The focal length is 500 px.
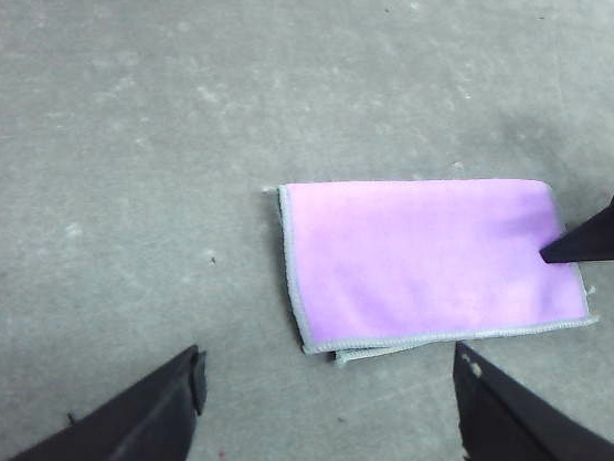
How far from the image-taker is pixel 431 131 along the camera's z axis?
44.3 cm

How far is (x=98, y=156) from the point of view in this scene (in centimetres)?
33.2

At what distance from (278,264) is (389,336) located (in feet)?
0.278

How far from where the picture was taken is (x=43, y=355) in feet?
0.859

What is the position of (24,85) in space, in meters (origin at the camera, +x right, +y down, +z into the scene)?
(-0.187, -0.096, 0.344)

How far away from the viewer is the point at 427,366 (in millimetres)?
323

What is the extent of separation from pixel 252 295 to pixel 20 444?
0.137 metres

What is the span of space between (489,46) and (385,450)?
442mm

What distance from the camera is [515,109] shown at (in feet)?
1.633

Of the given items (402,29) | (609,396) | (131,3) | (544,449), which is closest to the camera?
(544,449)

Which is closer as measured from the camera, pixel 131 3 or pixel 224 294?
pixel 224 294

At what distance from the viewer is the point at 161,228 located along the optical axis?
12.54 inches

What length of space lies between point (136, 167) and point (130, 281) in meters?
0.083

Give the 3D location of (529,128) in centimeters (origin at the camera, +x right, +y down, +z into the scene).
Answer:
(21.8, -10.0, 48.8)

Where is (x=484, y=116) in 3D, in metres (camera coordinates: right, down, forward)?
(0.170, -0.109, 0.477)

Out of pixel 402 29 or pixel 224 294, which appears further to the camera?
pixel 402 29

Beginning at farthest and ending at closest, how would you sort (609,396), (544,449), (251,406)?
(609,396) > (251,406) > (544,449)

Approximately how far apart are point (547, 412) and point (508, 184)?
35.2 centimetres

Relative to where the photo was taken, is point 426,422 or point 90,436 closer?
point 90,436

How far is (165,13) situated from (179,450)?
39.2 cm

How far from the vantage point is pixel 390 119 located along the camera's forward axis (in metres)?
0.434

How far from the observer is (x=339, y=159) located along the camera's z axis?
393 mm

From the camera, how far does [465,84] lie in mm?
494
